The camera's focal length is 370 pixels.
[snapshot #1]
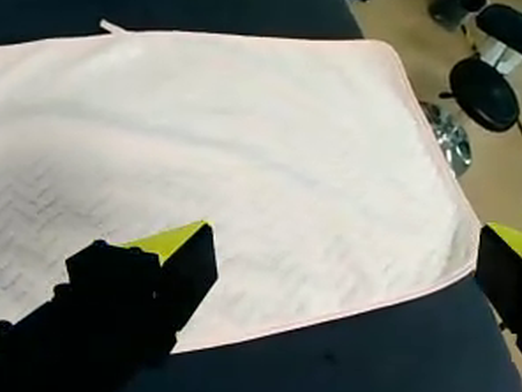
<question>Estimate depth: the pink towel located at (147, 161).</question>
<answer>about 35.0 cm</answer>
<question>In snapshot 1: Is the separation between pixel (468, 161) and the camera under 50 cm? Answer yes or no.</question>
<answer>no</answer>
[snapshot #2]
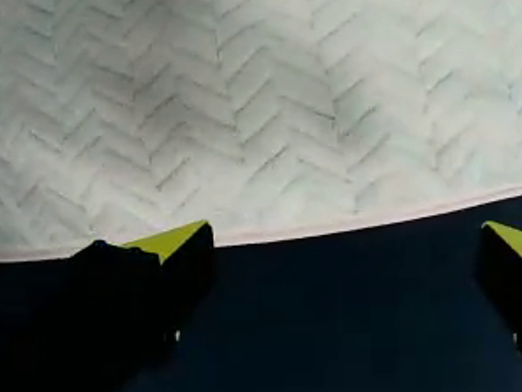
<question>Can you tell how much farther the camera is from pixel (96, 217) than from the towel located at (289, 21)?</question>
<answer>about 3.0 cm</answer>
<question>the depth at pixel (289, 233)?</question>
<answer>about 19.3 cm</answer>
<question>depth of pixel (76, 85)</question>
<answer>about 19.5 cm</answer>
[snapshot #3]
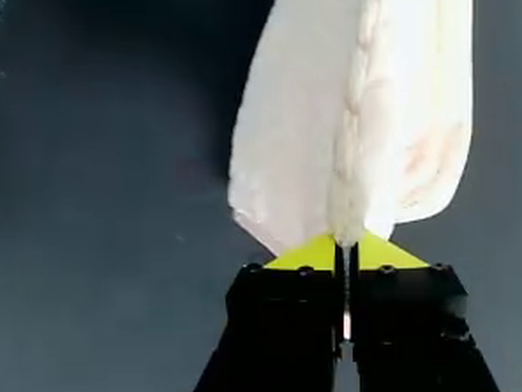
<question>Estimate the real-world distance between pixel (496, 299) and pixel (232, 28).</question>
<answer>about 36.3 cm</answer>
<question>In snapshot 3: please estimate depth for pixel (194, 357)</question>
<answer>about 27.9 cm</answer>
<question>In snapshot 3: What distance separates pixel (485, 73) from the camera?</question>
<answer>about 30.6 cm</answer>
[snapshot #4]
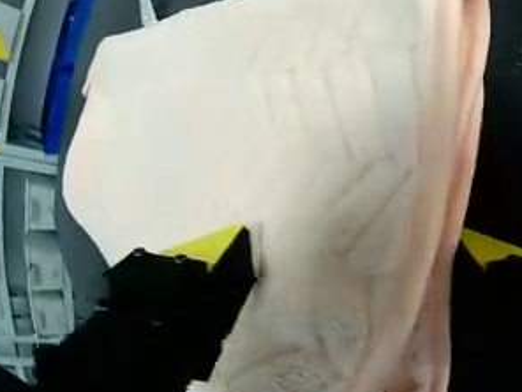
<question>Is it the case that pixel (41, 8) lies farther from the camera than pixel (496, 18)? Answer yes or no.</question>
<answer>yes</answer>
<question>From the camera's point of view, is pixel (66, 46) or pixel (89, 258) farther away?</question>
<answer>pixel (66, 46)</answer>
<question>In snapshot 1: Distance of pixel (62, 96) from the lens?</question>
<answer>about 35.4 cm</answer>
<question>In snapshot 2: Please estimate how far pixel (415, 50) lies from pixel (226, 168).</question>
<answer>about 11.7 cm</answer>
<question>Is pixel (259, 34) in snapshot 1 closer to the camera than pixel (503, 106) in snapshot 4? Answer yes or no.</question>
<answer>no</answer>
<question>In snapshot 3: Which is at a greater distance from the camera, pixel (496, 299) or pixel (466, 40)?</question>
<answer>pixel (496, 299)</answer>
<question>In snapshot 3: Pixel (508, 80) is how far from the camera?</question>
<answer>about 31.2 cm</answer>
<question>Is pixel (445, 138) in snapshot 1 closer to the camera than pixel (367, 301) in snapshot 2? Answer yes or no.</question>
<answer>no</answer>
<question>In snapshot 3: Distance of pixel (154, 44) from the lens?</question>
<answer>about 26.2 cm</answer>
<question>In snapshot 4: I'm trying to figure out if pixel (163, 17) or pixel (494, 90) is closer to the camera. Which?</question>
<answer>pixel (494, 90)</answer>
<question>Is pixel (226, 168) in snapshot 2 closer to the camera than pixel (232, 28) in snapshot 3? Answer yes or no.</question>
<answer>yes</answer>
